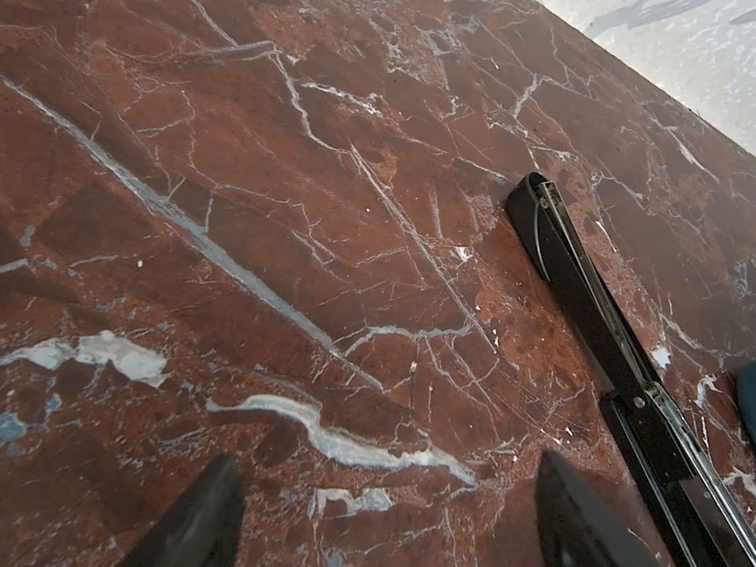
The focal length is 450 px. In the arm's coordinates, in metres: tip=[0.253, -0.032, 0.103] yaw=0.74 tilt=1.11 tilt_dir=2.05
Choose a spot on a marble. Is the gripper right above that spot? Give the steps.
Marble: pixel (156, 112)
Spot straight below the gripper: (262, 508)
Offset right in the image: about -0.076 m
Offset up in the image: about 0.157 m
Image right, in the arm's axes = (cos(yaw), sin(yaw)) = (cos(0.74), sin(0.74)) = (0.738, 0.674)
Image up, in the arm's axes = (-sin(yaw), cos(yaw)) = (-0.674, 0.738)
Move = offset right * image right + offset up * image up = -0.076 * (0.738, 0.674) + 0.157 * (-0.674, 0.738) = (-0.162, 0.065) m
Goal = tip + move = (0.253, -0.032) + (-0.162, 0.065) = (0.091, 0.033) m
Length of the move = sqrt((-0.162)^2 + 0.065^2) = 0.175 m
Lined up (within 0.02 m)? 0.175 >= 0.02, so no
